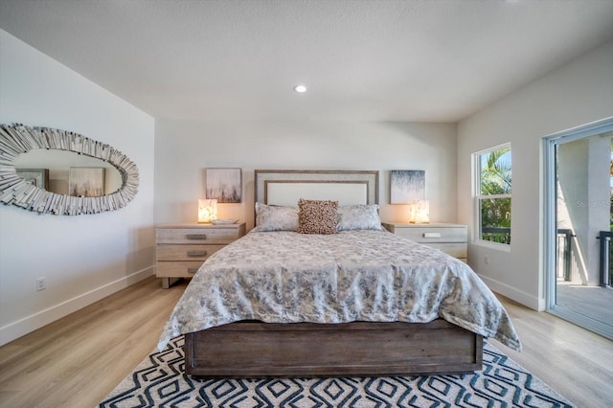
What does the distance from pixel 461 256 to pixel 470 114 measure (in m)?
1.98

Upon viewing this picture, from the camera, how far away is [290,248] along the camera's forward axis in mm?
1988

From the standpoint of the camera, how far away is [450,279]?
1.53 meters

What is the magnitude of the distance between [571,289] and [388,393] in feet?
7.69

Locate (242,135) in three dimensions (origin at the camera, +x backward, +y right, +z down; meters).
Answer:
(-3.74, -0.97, -1.04)

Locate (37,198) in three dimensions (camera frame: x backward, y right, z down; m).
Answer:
(-2.11, -2.31, -0.05)

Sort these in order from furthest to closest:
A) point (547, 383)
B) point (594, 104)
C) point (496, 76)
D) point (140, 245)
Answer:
point (140, 245), point (496, 76), point (594, 104), point (547, 383)

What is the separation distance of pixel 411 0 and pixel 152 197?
3847mm

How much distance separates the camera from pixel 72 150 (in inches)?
96.1

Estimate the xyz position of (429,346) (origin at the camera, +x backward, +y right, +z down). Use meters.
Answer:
(-1.50, 0.75, 0.87)

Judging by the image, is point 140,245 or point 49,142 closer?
point 49,142

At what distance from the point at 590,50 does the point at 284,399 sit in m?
3.49

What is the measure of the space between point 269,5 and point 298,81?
969 millimetres

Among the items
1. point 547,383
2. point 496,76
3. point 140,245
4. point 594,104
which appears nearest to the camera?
point 547,383

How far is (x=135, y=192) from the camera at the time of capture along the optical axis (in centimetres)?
328

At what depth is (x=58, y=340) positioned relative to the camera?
6.36ft

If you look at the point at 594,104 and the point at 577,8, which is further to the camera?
the point at 594,104

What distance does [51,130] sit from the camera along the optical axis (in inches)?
87.7

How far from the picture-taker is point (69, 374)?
1561 mm

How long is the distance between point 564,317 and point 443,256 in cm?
171

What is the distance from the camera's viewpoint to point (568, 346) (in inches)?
73.0

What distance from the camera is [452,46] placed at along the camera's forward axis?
6.46ft
